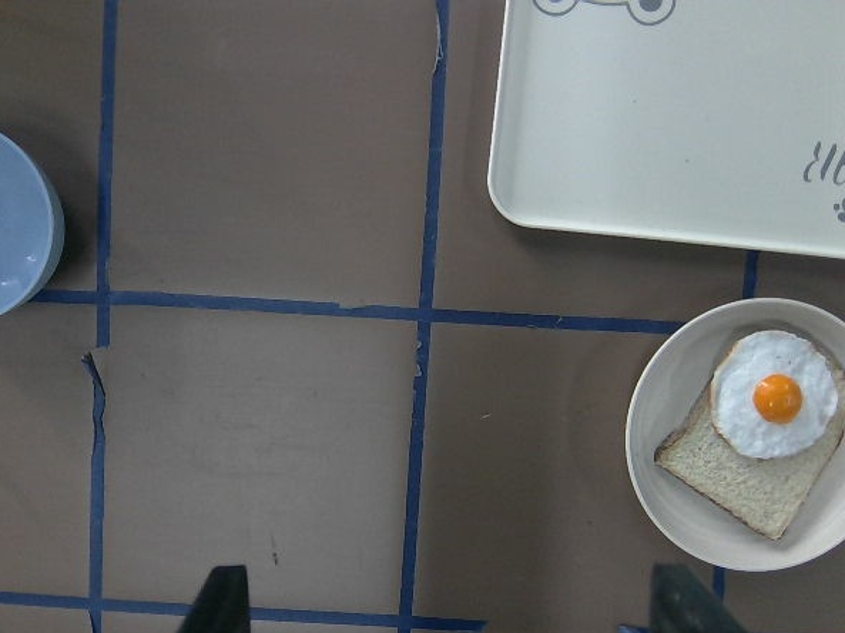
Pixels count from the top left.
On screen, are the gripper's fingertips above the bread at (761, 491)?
No.
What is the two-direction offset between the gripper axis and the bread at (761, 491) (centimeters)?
The gripper should go 25.5 centimeters right and 8.6 centimeters down.
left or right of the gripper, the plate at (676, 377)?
Right.
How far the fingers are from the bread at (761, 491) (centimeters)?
I estimate 41.5 centimeters.
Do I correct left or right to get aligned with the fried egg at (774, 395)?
Looks like right.
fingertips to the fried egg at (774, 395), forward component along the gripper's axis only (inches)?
About 12.1 inches along the axis.
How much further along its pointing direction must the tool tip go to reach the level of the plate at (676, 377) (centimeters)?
I'd say 33.6 centimeters.
